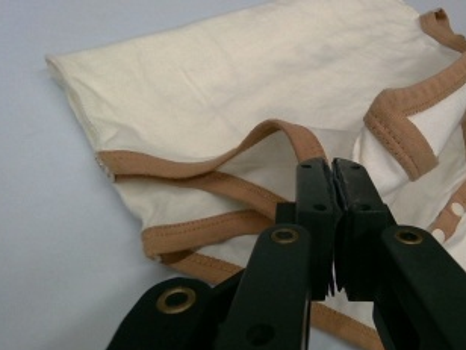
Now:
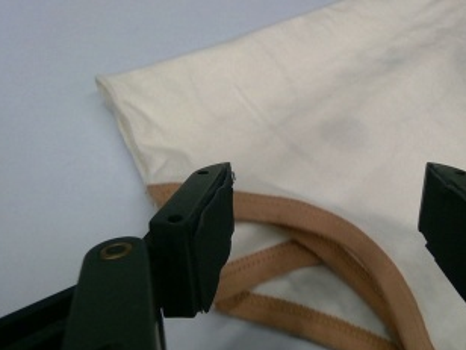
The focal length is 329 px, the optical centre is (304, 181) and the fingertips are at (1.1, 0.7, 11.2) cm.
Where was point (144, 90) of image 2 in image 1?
[94, 69]
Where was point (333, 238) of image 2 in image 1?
[268, 209]
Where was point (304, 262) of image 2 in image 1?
[244, 230]
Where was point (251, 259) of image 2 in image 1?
[197, 224]
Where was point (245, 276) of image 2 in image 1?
[190, 237]
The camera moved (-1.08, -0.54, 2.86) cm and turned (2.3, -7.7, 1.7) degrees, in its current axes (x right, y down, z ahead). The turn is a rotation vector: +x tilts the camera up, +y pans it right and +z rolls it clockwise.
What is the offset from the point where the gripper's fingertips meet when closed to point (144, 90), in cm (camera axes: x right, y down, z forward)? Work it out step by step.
Same point in image 1: (94, 69)
Lens distortion: small
Without the rotation = (94, 69) rotated by (-2.3, 7.7, -1.7) degrees = (151, 96)
Disparity in x = 151 - 144 = 7 px, too small to triangulate
Estimated depth ≈ 16.7 cm
Right of the camera = (x - centre x) · depth / focal length = (144 - 304) · 16.7 / 329 = -8.1 cm
Down from the camera = (y - centre y) · depth / focal length = (90 - 181) · 16.7 / 329 = -4.6 cm
Offset = (right, down, depth) - fingertips = (-8.1, -4.6, 16.7) - (1.1, 0.7, 11.2) = (-9.2, -5.3, 5.5) cm
Between the fingers? no
